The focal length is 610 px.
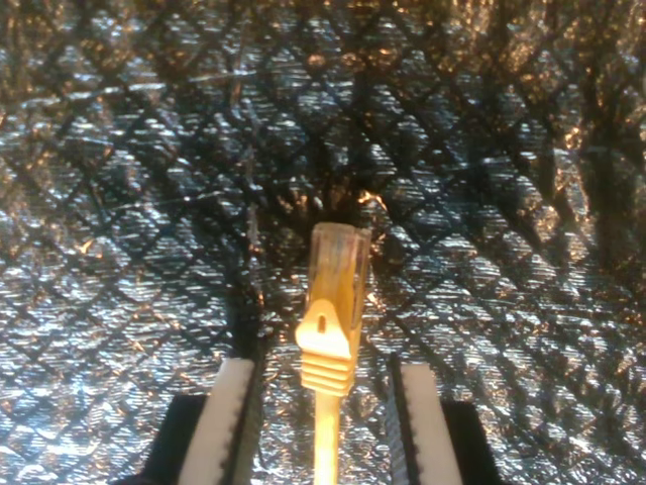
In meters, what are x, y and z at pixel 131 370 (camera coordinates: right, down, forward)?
(-0.046, 0.030, 0.143)

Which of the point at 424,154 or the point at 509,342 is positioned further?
the point at 509,342

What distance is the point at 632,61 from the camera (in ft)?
0.401

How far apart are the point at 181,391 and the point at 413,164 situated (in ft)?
0.252

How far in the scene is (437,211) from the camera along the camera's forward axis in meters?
0.133

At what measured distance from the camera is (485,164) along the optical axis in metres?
0.129

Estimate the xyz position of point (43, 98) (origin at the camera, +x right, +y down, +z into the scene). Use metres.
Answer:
(-0.053, -0.026, 0.114)

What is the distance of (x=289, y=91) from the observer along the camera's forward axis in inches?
4.66

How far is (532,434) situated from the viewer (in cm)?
16.5

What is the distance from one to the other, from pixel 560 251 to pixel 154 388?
0.326 feet

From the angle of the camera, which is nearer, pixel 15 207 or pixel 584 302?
pixel 15 207

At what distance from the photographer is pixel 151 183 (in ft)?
0.406

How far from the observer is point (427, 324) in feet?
0.479

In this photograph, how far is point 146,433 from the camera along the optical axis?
5.99 inches

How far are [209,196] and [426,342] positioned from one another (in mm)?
62

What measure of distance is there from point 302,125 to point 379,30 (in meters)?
0.023
